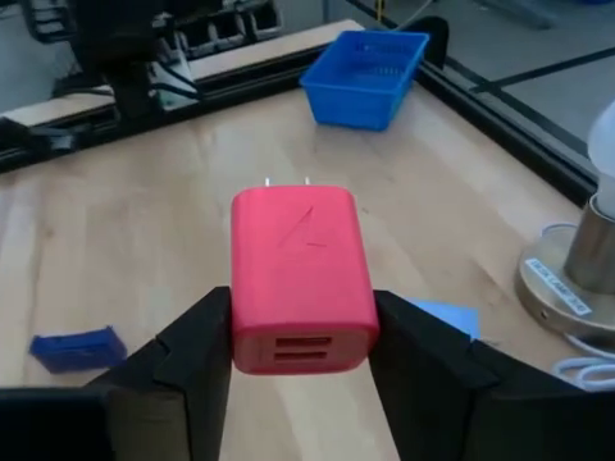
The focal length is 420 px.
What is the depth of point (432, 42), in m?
0.540
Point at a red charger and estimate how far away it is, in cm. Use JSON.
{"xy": [304, 314], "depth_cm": 8.4}
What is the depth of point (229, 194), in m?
0.443
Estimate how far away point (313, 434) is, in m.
0.265
